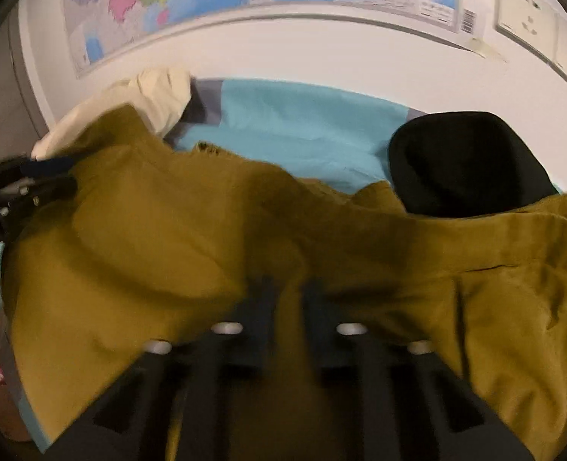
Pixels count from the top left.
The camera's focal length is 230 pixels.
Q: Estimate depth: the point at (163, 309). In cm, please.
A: The point at (163, 309) sits about 10.3 centimetres away.
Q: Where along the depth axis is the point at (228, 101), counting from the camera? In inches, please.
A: Roughly 11.0 inches from the viewpoint.
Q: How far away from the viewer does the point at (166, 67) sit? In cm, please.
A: The point at (166, 67) sits about 26.5 centimetres away.
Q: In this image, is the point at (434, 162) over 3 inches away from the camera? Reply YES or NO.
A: YES.
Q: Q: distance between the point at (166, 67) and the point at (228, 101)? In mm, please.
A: About 135 millimetres, straight-line.
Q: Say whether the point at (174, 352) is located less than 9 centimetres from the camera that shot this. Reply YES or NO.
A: YES.
